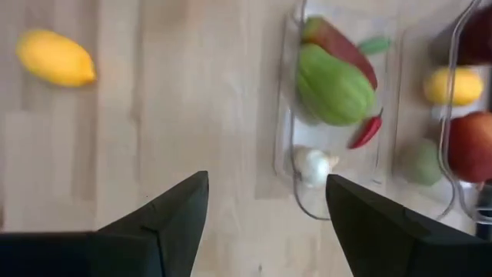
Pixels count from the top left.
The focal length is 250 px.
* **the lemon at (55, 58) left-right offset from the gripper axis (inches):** 8 to the left
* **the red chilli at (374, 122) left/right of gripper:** right
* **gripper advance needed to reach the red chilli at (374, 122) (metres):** 0.23
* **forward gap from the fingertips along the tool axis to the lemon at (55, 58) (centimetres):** 15
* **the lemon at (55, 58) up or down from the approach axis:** up
